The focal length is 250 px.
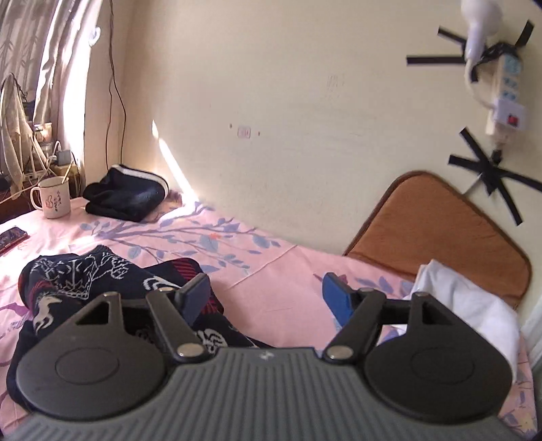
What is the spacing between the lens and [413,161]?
1.229 feet

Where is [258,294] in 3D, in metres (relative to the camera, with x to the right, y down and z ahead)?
(-0.013, 0.110, 0.355)

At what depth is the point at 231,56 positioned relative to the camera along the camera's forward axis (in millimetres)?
497

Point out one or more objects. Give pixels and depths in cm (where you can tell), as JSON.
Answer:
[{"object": "pink floral bedsheet", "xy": [264, 267], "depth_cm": 43.2}, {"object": "patterned knit sweater", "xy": [78, 281]}, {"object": "brown cushion", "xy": [437, 231], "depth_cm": 36.4}, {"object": "white mug", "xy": [52, 200], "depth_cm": 44.3}]

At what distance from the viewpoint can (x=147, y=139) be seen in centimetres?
71.8

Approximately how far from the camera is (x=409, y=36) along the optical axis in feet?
1.005

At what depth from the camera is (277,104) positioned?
47.7 cm

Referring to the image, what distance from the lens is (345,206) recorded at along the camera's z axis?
462mm

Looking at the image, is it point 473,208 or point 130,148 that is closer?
point 473,208

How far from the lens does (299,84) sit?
0.442 metres

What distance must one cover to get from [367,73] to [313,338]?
43.3 centimetres

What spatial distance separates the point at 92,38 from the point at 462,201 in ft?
3.805

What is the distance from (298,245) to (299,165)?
0.554ft

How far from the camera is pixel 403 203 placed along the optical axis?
39.1 cm

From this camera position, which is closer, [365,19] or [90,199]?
[365,19]

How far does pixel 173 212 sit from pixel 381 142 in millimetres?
503

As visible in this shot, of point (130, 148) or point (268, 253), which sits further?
point (130, 148)

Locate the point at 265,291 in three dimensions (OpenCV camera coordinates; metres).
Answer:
(-0.003, 0.108, 0.364)
